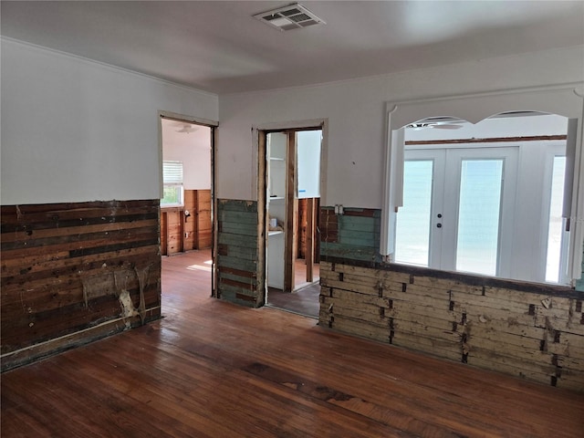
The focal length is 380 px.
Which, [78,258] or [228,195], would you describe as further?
[228,195]

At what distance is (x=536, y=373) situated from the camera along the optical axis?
2.87 metres

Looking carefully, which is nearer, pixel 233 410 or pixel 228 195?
pixel 233 410

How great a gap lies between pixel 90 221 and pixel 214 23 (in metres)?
2.02

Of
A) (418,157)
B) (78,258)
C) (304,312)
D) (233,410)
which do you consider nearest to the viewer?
(233,410)

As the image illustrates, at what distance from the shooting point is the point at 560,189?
4.67 meters

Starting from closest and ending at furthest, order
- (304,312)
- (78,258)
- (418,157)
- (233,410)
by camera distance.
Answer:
(233,410)
(78,258)
(304,312)
(418,157)

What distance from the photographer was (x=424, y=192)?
5699 mm

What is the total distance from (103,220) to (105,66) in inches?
53.0

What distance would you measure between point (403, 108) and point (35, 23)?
109 inches

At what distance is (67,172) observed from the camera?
124 inches

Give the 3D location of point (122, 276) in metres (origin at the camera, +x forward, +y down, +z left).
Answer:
(3.65, 0.55, 1.61)

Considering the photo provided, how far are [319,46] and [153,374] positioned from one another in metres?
2.70

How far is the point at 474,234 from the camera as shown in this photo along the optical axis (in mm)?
5305

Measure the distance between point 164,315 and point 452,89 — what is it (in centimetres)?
353

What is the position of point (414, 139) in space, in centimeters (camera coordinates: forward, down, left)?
(555, -115, -177)

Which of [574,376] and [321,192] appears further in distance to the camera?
[321,192]

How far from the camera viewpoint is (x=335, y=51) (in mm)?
2865

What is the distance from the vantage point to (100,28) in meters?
2.53

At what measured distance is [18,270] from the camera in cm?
290

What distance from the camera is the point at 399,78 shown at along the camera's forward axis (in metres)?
3.36

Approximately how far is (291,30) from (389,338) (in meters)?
2.66

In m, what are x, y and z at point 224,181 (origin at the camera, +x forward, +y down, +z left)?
(4.56, -0.45, 0.81)
